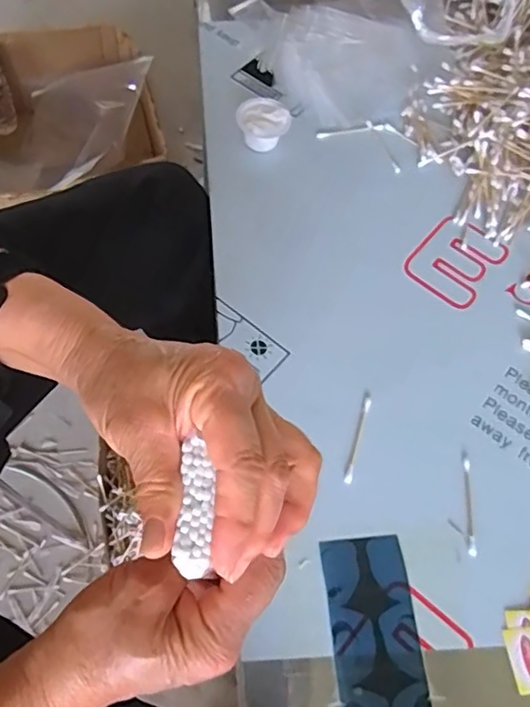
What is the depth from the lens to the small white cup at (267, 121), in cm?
59.1
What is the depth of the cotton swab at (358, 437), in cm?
46.2
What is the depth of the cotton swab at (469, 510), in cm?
44.1
